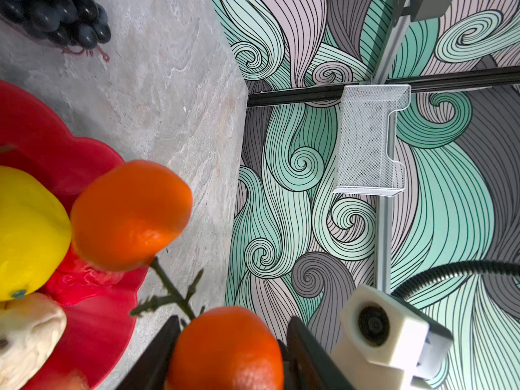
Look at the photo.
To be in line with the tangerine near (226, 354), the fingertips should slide 0.2 centimeters to the left.
